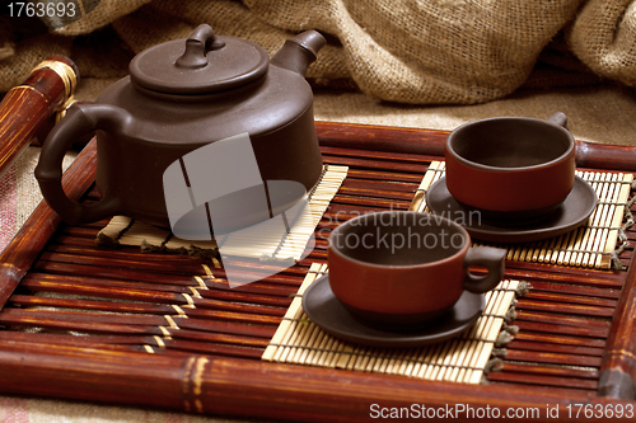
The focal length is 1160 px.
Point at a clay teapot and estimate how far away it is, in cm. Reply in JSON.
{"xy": [191, 121], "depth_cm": 59.0}
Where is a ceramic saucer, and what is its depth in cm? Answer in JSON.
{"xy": [383, 338], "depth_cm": 51.3}
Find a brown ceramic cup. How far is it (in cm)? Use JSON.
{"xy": [406, 268], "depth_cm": 49.5}
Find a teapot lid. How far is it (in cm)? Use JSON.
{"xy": [199, 64], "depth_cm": 59.8}
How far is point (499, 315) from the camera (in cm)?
54.5
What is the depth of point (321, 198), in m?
0.66
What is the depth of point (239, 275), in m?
0.59
